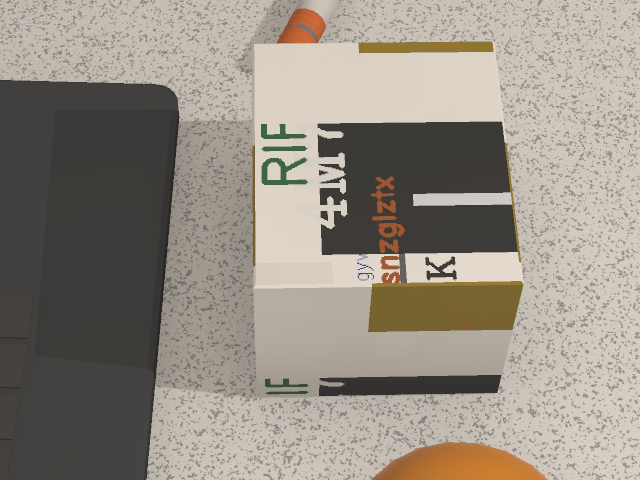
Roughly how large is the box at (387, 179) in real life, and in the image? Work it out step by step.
Real size ≈ 11.9 cm
Endpoints: (386, 42), (389, 394)
Size in the image = √((389 − 386)² + (394 − 42)²) = 352 px
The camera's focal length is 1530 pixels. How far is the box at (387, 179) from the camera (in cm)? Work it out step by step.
Distance = focal length × real size / size in the image = 1530 × 11.9 / 352 = 51.7 cm
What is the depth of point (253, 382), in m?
0.52
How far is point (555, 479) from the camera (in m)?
0.51
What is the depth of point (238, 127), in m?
0.59
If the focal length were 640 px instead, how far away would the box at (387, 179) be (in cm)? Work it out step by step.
Distance = focal length × real size / size in the image = 640 × 11.9 / 352 = 21.6 cm
